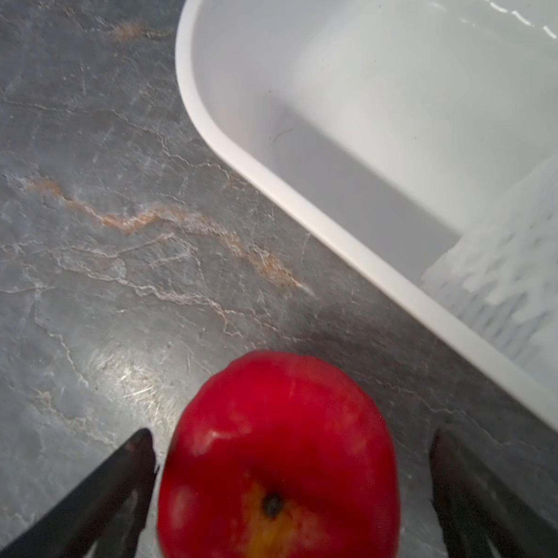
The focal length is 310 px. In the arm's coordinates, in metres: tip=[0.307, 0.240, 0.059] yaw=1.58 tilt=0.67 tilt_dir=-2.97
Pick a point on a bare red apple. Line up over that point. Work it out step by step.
Bare red apple: at (275, 459)
Where the gripper would land: (290, 449)
Error right in the image ~ -0.002 m
Error up in the image ~ 0.003 m
Image right, in the arm's axes = (cos(yaw), sin(yaw)) = (cos(1.58), sin(1.58)) = (-0.009, 1.000)
Image up, in the arm's axes = (-sin(yaw), cos(yaw)) = (-1.000, -0.009)
Move = error right * image right + error up * image up = -0.002 * (-0.009, 1.000) + 0.003 * (-1.000, -0.009) = (-0.003, -0.002) m
Goal = tip + move = (0.307, 0.240) + (-0.003, -0.002) = (0.304, 0.238) m
Distance to move = sqrt((-0.003)**2 + (-0.002)**2) = 0.004 m
Already lined up (within 0.02 m)? 0.004 < 0.02, so yes
